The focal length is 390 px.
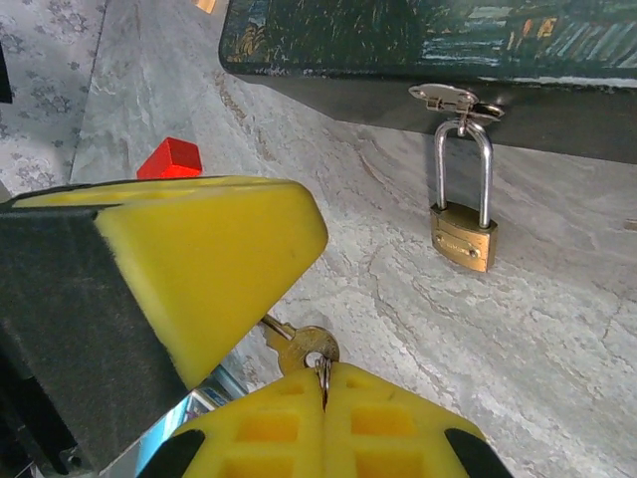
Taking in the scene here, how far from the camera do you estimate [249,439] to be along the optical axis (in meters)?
0.071

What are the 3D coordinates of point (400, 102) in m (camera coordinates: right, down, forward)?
(0.031, -0.054, 0.151)

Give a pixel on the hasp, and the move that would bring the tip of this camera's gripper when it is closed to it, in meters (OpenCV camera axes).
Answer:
[453, 98], offset (0.040, -0.079, 0.026)

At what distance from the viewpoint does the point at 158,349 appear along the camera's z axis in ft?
0.219

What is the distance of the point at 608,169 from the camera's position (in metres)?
0.155

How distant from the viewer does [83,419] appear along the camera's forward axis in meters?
0.072

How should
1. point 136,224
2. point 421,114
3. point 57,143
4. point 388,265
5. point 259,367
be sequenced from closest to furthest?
point 136,224 → point 421,114 → point 388,265 → point 259,367 → point 57,143

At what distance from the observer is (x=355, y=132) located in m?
0.238

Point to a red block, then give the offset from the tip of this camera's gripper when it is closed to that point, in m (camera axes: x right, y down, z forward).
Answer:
(170, 158), offset (-0.126, -0.103, 0.230)

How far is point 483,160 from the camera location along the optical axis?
0.143m

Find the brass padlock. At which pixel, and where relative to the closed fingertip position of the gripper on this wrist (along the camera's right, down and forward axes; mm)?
(463,238), offset (62, -36, 77)

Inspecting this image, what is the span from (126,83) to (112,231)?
48.5cm

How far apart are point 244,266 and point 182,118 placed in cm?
34.5

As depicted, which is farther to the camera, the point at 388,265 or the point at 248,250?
the point at 388,265

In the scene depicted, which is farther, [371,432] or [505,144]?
[505,144]

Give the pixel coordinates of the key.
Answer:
(304, 349)

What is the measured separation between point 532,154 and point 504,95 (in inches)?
3.04

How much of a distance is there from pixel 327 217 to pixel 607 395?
0.536 feet

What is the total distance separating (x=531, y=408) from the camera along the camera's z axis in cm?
16.7

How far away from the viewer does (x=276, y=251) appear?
0.076m

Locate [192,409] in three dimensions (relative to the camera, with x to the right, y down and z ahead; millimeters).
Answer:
(-99, 133, 300)
